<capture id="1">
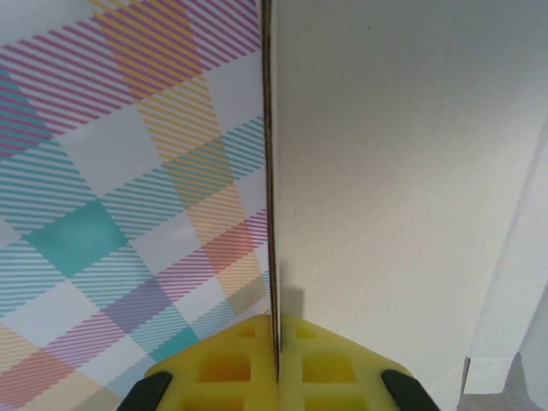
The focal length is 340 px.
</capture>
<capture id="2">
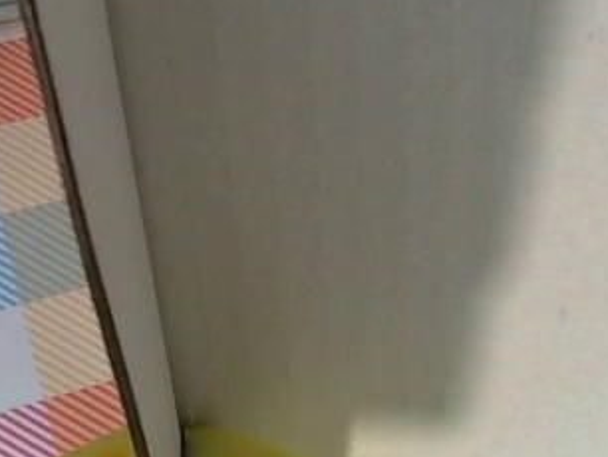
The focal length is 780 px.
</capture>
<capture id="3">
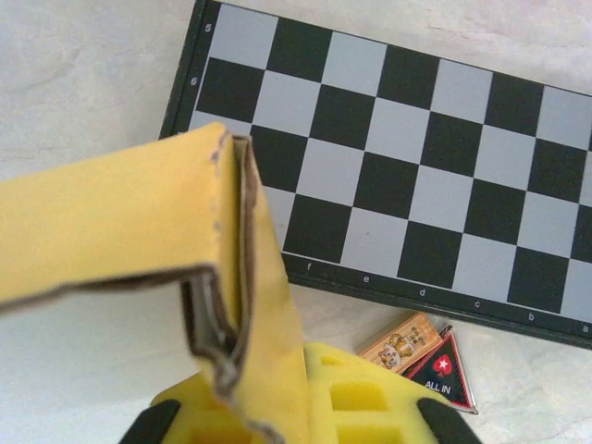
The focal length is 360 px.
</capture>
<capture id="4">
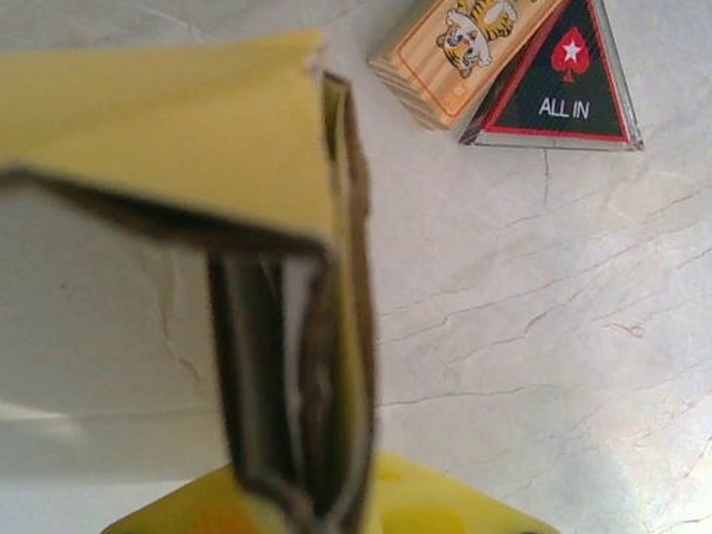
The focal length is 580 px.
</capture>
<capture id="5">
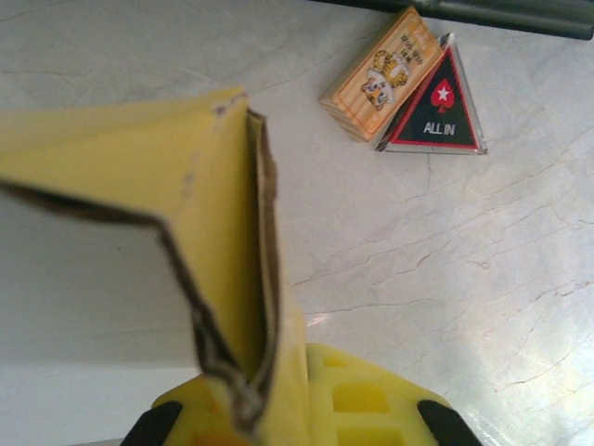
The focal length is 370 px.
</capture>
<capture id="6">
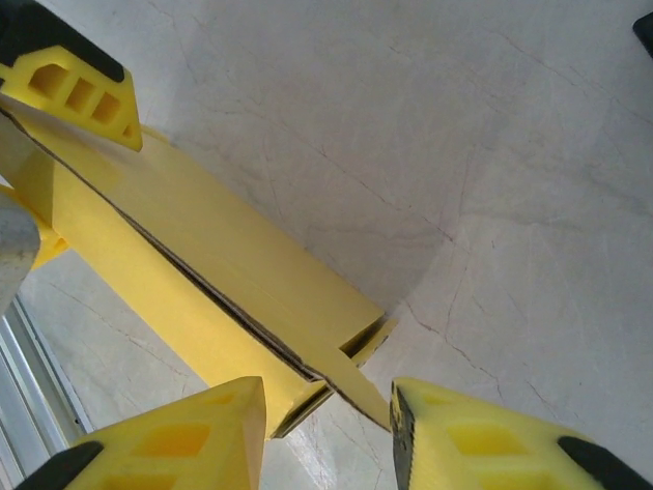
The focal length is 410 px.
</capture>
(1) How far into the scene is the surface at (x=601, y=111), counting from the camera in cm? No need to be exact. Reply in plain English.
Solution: Around 23 centimeters.
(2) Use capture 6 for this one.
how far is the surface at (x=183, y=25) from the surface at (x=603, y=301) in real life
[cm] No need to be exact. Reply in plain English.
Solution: Roughly 33 centimeters in a straight line.
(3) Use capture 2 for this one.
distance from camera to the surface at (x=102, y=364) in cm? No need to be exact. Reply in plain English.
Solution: Roughly 70 centimeters.
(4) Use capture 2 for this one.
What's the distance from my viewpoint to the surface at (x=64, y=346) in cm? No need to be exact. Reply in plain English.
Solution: The depth is 69 centimeters.
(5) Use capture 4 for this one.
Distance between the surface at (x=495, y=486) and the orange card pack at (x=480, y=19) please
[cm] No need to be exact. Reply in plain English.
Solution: 17 centimeters or so.
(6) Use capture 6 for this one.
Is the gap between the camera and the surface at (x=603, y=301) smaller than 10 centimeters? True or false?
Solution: False
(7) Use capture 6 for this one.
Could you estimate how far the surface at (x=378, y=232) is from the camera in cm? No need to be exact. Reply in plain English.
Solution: I'd estimate 25 centimeters.
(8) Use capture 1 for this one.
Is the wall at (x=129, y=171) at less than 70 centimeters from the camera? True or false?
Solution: True
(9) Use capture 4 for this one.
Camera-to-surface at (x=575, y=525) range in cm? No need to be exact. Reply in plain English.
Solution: Depth: 25 centimeters.
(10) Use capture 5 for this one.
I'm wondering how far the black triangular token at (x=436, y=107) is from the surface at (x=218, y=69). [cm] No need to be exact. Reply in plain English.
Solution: Approximately 11 centimeters.
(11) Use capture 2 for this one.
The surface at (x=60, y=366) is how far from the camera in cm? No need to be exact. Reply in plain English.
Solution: Around 69 centimeters.
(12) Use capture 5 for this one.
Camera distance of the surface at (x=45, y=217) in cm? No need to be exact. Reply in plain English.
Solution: About 14 centimeters from the camera.
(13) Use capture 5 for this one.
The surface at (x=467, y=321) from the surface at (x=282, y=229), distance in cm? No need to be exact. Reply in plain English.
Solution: It comes to 15 centimeters.
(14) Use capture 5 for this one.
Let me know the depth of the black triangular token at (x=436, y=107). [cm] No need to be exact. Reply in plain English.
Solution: Somewhere near 19 centimeters.
